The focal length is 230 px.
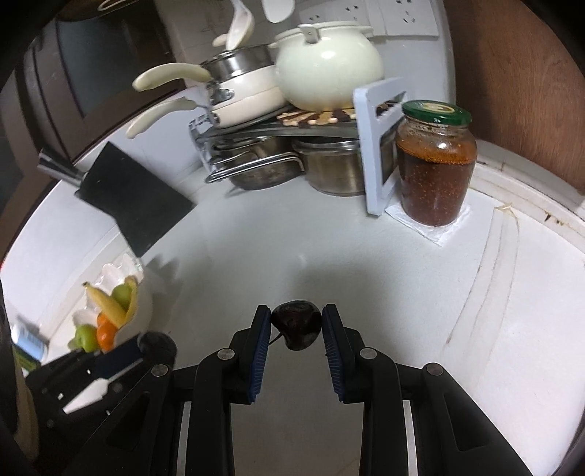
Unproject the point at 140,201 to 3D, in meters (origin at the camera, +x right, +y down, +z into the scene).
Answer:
(-0.293, -0.094, 0.344)

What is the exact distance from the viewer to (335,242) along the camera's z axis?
278 millimetres

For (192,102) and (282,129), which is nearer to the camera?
(282,129)

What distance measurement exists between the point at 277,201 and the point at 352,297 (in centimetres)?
22.1

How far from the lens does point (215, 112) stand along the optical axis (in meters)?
0.32

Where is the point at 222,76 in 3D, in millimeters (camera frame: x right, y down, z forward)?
(-121, -289, 276)

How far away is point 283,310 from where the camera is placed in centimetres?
11.7

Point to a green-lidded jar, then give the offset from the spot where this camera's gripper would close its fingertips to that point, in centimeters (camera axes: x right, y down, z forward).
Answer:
(435, 165), offset (14.0, -12.4, 5.6)

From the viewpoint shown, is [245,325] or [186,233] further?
[186,233]

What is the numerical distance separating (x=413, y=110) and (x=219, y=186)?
1.398 feet

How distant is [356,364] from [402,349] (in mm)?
127

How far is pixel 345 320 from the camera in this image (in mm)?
205

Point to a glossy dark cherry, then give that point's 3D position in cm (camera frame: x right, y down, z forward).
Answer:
(297,324), at (0.1, 3.7, 11.1)

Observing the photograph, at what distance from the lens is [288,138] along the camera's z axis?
0.34 meters

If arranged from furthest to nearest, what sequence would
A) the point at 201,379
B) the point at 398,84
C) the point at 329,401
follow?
the point at 398,84
the point at 329,401
the point at 201,379

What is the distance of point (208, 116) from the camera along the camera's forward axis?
343 millimetres

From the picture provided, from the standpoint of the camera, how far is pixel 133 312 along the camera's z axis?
0.23 m

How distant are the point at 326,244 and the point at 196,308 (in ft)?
0.60

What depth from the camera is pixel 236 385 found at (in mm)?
66
